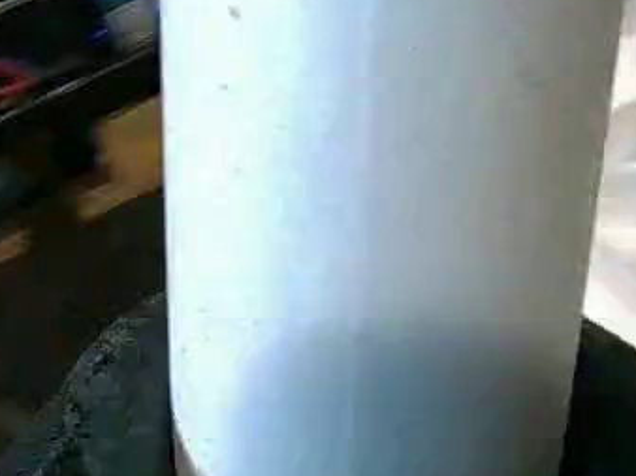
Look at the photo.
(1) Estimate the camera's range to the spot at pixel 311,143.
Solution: roughly 5.8 centimeters
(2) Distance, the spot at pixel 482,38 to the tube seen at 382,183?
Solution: roughly 1.3 centimeters
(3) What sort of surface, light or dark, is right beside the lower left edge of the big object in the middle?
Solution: A dark, speckled surface
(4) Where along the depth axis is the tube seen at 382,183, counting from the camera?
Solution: roughly 5.8 centimeters
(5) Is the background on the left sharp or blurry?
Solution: Blurry
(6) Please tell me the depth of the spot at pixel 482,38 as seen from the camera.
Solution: roughly 5.6 centimeters
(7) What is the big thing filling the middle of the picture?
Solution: A smooth white cylinder-like object
